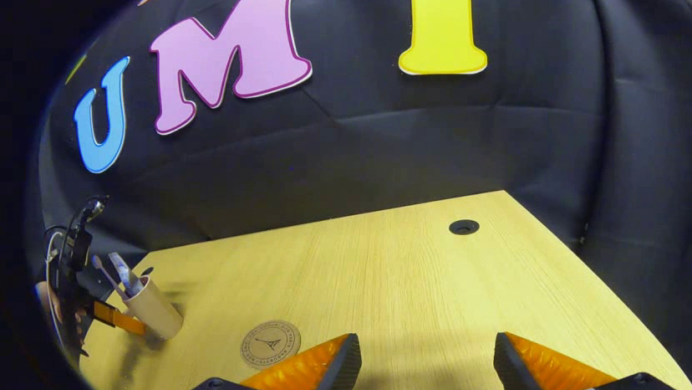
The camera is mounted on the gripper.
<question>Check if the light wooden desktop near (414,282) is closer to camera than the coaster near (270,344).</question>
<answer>no</answer>
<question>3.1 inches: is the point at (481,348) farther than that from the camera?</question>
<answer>yes</answer>
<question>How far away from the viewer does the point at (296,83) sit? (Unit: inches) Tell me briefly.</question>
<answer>17.7 inches from the camera.</answer>
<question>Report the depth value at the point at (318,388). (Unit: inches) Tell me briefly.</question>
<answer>Maybe 3.3 inches.</answer>
